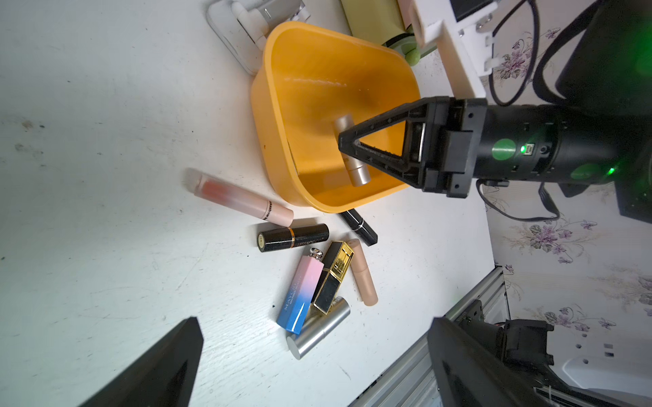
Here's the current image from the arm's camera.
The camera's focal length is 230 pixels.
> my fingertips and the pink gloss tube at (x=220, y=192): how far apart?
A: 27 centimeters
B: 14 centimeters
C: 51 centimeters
B
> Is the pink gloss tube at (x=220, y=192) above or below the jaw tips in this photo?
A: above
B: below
A
